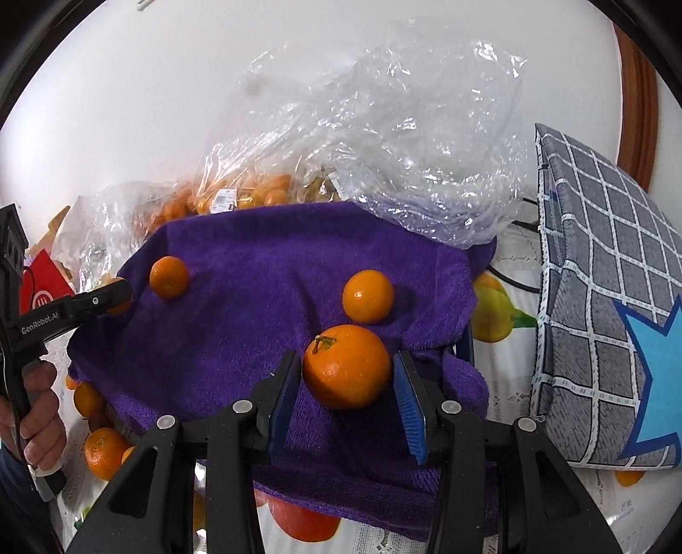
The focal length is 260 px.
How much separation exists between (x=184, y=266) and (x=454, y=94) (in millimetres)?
272

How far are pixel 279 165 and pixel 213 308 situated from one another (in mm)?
209

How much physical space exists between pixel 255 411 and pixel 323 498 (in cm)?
4.4

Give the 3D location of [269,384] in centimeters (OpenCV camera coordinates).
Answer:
(-2.7, 3.4, 8.7)

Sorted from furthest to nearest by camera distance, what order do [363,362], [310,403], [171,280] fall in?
[171,280] → [310,403] → [363,362]

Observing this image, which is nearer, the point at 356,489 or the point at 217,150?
the point at 356,489

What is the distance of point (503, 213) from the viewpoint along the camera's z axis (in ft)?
0.512

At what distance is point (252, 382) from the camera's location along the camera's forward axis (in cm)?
14.7

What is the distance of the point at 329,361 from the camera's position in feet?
0.340

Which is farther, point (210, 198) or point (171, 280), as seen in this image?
point (210, 198)

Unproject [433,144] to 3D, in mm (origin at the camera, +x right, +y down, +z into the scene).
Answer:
(76, -126, 194)

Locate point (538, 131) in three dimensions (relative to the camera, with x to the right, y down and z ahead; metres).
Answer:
(0.218, -0.180, 0.195)

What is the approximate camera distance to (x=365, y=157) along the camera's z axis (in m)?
0.226

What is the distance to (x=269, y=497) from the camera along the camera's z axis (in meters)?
0.100

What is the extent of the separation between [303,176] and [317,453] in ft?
0.884

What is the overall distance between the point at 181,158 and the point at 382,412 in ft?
1.746

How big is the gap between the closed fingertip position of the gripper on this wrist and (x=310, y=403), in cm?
3.1

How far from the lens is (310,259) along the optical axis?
0.724ft

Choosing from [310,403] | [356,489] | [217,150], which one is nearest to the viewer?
[356,489]

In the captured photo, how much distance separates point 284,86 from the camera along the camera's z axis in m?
0.253

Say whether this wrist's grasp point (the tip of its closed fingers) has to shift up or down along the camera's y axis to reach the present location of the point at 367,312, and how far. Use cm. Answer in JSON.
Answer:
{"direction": "up", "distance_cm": 2.4}

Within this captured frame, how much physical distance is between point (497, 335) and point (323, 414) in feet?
0.389

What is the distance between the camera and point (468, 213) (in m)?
0.168

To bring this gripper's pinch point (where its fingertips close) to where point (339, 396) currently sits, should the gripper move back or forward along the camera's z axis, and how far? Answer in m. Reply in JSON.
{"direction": "back", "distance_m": 0.028}

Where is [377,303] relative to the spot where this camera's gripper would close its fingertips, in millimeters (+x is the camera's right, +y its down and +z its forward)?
(17, -29, 21)

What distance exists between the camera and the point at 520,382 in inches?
4.86
